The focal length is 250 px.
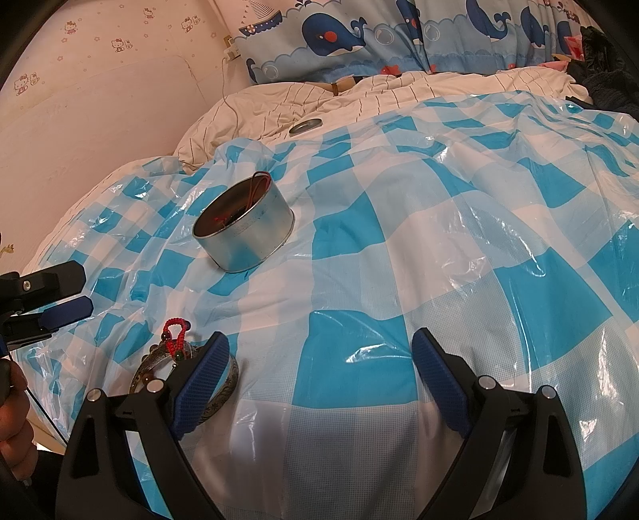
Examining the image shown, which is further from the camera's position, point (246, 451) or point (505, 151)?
point (505, 151)

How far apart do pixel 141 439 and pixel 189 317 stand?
0.542 ft

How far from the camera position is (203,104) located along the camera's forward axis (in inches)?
38.22

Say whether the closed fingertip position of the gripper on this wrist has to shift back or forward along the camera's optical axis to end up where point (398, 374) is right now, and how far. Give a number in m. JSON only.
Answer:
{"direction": "back", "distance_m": 0.030}

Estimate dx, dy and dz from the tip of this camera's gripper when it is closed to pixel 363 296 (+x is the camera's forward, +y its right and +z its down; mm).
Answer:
(12, 24, -20)

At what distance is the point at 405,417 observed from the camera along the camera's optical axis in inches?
3.19

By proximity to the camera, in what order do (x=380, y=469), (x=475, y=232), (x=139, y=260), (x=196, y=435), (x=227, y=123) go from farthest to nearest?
(x=227, y=123), (x=139, y=260), (x=475, y=232), (x=196, y=435), (x=380, y=469)

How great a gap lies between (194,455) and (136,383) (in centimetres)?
8.8

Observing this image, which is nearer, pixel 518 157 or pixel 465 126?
pixel 518 157

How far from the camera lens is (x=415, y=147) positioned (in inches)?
10.03

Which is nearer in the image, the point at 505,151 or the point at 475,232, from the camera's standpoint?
the point at 475,232

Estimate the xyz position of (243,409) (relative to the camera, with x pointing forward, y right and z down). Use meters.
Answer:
(0.104, -0.039, 0.070)

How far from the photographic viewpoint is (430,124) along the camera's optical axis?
0.307 meters

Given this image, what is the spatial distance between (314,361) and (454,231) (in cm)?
10.8

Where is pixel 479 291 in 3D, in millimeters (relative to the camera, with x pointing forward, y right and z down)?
(105, 80, 12)

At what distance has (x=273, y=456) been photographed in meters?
0.083

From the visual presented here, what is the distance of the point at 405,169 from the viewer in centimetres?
17.1

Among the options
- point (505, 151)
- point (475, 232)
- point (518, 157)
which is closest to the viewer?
point (475, 232)

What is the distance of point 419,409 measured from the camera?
0.081 m

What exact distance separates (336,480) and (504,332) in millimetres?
96

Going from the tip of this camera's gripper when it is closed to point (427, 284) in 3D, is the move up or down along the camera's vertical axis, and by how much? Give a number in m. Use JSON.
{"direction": "up", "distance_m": 0.028}

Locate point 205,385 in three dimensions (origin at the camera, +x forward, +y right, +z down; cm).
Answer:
(8.2, -4.6, 4.7)

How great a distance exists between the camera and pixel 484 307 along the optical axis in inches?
3.90

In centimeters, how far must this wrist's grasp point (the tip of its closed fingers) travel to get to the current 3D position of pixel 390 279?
5.2

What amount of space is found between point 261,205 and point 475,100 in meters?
0.451

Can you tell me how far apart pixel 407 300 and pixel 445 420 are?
7.0 centimetres

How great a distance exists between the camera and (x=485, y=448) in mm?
40
